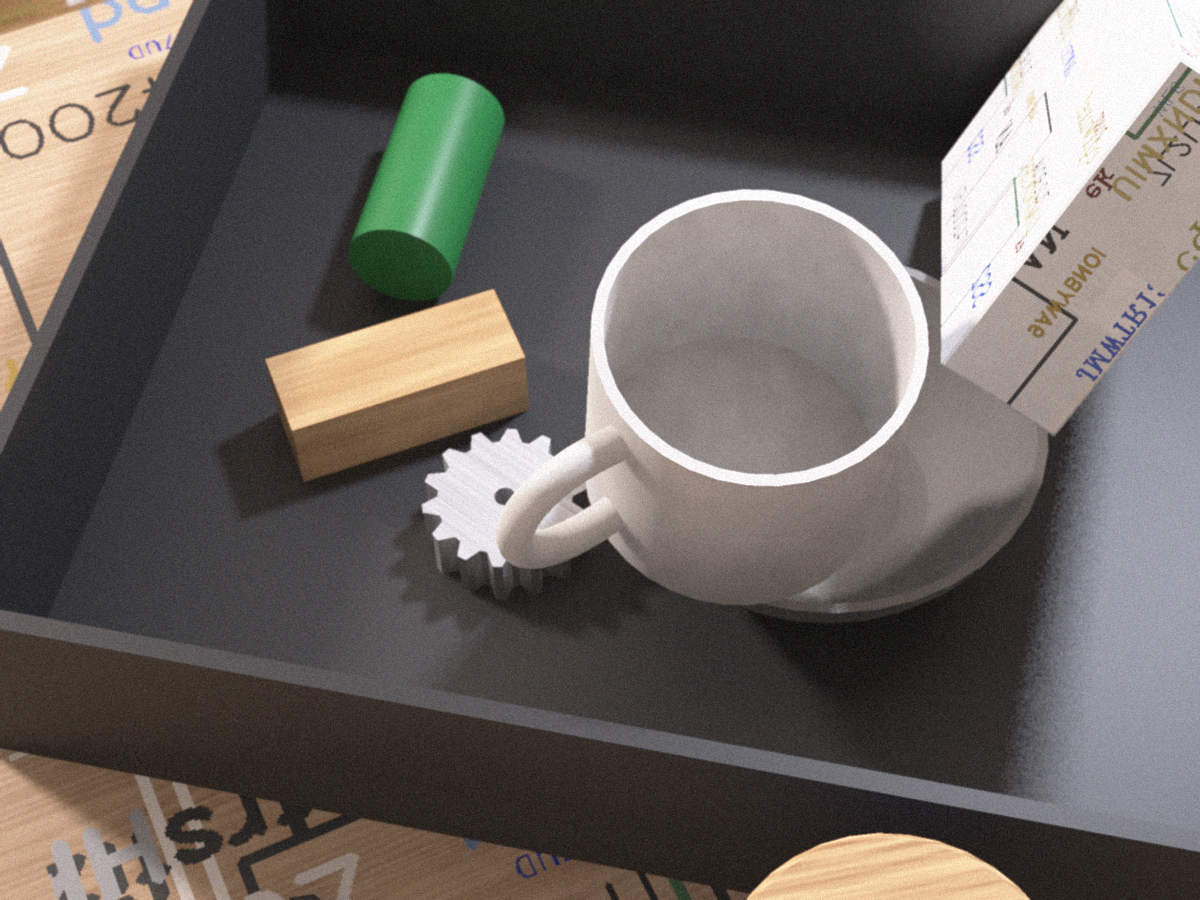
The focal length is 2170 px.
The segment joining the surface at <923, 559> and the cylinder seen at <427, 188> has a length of two hundred two millimetres.
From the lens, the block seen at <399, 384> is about six hundred seventy millimetres away.
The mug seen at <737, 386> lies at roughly six hundred twenty-eight millimetres from the camera.
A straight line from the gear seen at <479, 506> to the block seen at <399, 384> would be forty-eight millimetres long.
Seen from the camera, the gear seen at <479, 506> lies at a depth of six hundred fifty-three millimetres.
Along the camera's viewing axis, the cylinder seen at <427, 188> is seven hundred seven millimetres out.
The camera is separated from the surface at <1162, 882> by five hundred forty-three millimetres.
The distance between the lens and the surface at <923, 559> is six hundred fifty millimetres.
